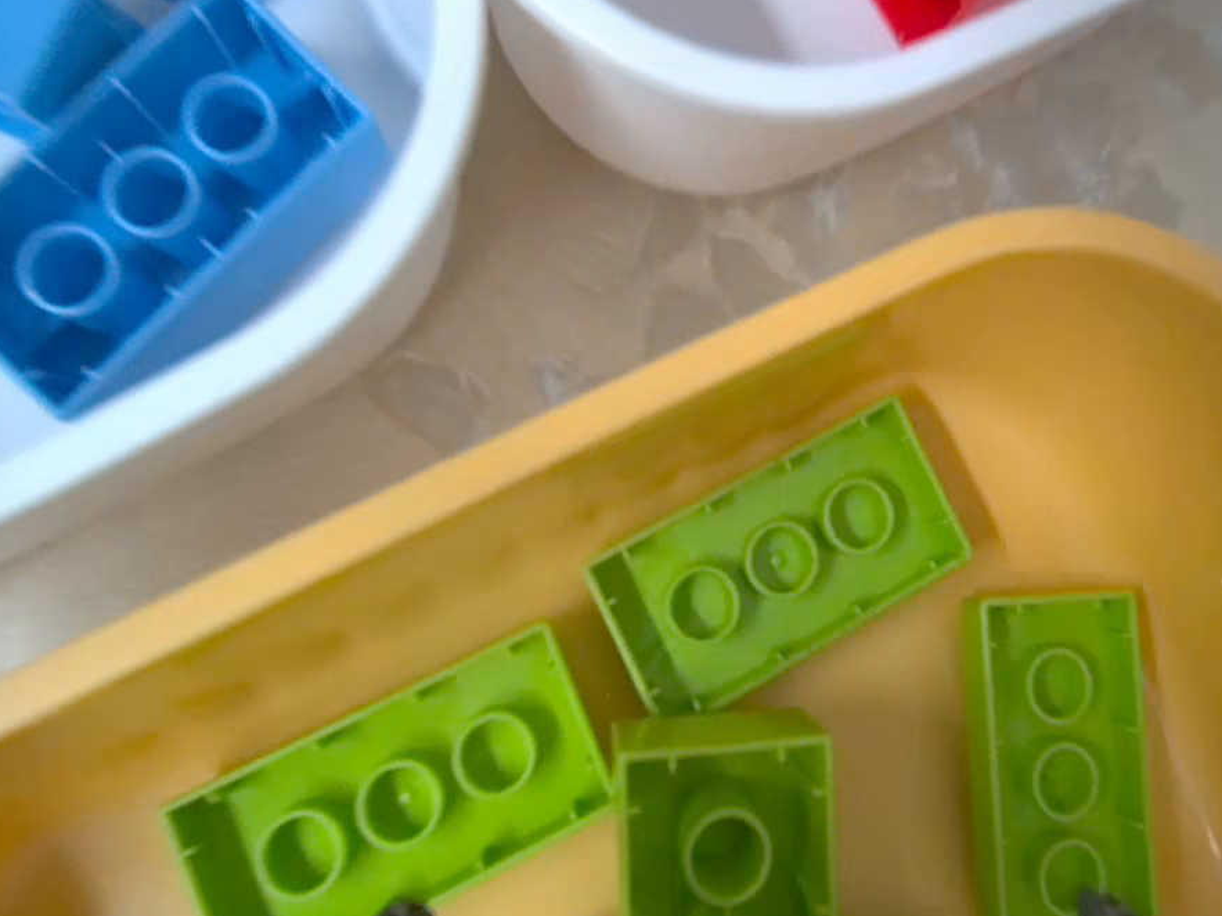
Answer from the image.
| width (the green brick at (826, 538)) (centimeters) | 3.2 |
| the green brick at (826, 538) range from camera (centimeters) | 17.2 |
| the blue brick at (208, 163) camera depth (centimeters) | 14.8 |
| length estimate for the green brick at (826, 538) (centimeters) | 6.4 |
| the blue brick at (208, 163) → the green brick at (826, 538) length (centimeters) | 11.8 |
